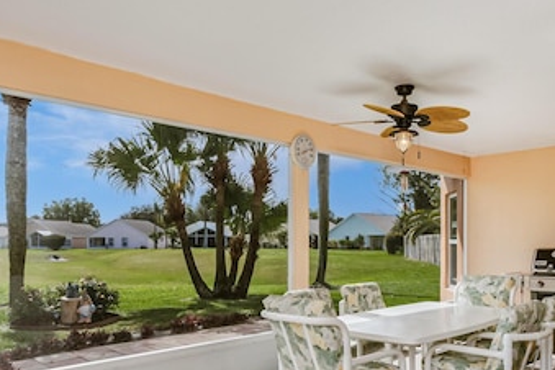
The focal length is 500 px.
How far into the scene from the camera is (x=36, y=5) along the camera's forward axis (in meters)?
2.77

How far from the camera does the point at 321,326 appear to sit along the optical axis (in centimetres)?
261

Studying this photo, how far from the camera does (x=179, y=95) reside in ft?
13.2

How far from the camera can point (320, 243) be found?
17.1 feet

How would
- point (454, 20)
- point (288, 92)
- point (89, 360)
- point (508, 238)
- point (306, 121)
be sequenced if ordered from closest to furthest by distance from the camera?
point (454, 20) < point (89, 360) < point (288, 92) < point (306, 121) < point (508, 238)

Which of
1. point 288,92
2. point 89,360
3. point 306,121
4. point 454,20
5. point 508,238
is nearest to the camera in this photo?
point 454,20

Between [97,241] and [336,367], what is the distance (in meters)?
2.08

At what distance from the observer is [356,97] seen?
164 inches

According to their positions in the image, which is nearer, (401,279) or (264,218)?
(264,218)

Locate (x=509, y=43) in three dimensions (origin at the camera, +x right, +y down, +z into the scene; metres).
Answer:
(1.40, -0.84, 3.02)

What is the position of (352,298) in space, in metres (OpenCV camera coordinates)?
(0.61, 0.92, 3.94)

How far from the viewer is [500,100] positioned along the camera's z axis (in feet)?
13.7

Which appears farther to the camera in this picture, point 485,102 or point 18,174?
point 485,102

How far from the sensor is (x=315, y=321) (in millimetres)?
2547

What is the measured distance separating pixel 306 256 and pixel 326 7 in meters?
2.61

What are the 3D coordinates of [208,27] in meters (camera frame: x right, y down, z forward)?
(-0.37, -0.87, 2.96)

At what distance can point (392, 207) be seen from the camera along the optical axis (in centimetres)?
635

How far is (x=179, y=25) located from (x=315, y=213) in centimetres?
259

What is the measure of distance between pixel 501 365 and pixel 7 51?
349cm

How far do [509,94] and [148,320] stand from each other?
337 cm

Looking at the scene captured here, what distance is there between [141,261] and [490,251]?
4.52 meters

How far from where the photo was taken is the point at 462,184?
670cm
